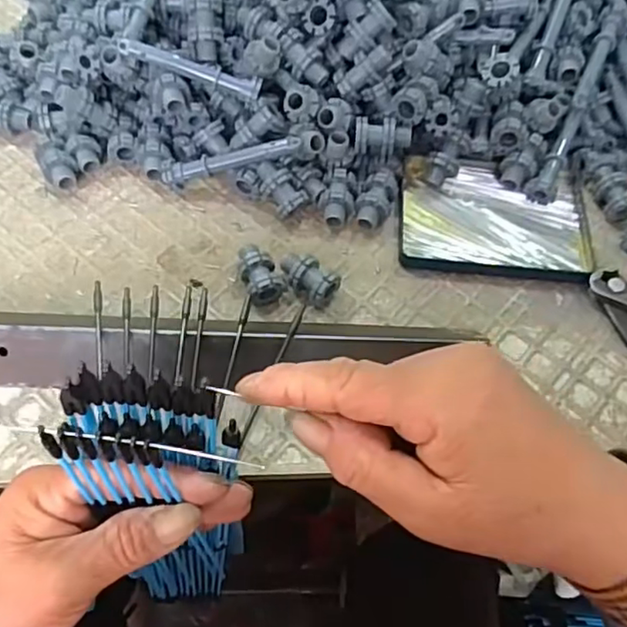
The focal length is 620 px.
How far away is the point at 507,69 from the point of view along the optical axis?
0.433 m

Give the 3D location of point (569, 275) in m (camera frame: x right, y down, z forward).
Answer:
(0.172, -0.024, 0.424)

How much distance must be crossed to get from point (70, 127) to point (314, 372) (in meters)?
0.319

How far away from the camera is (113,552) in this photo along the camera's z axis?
9.10 inches

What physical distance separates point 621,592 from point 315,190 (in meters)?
0.303

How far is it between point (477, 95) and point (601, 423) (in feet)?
0.776

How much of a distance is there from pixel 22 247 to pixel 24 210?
3.3cm

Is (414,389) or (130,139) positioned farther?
(130,139)

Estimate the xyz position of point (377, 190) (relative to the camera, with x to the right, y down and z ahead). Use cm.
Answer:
(4.3, -8.3, 43.1)

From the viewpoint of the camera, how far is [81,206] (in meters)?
0.427

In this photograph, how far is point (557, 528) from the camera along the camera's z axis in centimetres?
19.5

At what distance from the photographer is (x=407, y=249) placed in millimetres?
425

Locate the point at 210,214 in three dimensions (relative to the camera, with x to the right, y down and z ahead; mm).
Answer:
(-73, -67, 433)

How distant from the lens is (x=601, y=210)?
0.457m

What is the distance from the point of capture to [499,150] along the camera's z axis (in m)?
0.449

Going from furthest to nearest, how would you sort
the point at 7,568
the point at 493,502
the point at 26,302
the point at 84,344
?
the point at 26,302 > the point at 84,344 > the point at 7,568 > the point at 493,502

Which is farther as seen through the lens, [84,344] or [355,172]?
[355,172]

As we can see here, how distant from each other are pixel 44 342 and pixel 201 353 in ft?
0.294

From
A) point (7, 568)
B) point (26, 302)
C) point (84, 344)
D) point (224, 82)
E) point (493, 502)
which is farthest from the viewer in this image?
point (224, 82)

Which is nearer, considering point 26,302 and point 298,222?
point 26,302

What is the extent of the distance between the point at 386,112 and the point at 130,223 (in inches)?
7.52

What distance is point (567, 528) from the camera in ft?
0.643

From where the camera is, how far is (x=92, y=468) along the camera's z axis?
23.8 centimetres
